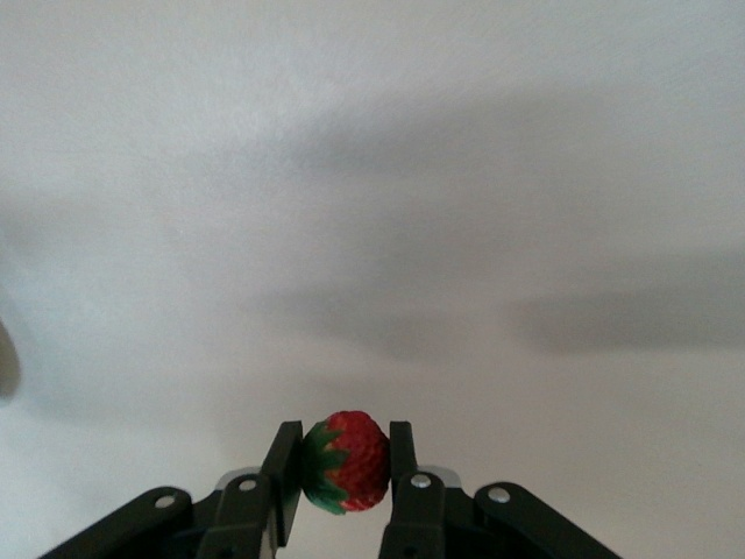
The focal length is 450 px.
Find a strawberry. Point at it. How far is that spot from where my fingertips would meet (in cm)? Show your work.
Where the fingertips would meet: at (345, 445), depth ≈ 16.4 cm
Strawberry: at (345, 447), depth ≈ 14.0 cm
Ahead = object depth - fingertip depth = 14.0 - 16.4 = -2.4 cm
Right of the fingertips ≈ 0.1 cm
Down from the fingertips ≈ -0.8 cm
Distance = √(ahead² + right² + down²) = √((-2.4)² + 0.1² + (-0.8)²) = 2.5 cm
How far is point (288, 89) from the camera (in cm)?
22.7
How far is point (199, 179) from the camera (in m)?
0.268
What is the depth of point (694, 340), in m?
0.207
